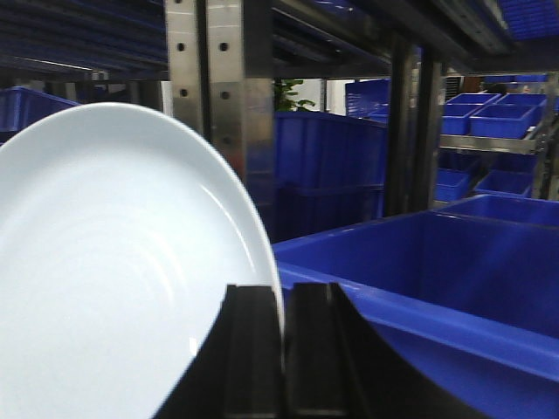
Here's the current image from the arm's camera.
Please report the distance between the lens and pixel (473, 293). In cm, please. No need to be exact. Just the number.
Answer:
65
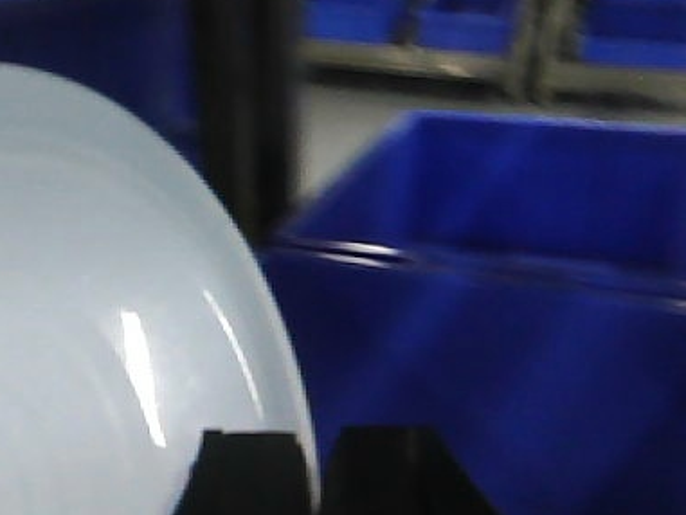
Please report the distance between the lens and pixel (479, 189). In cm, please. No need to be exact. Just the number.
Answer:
107
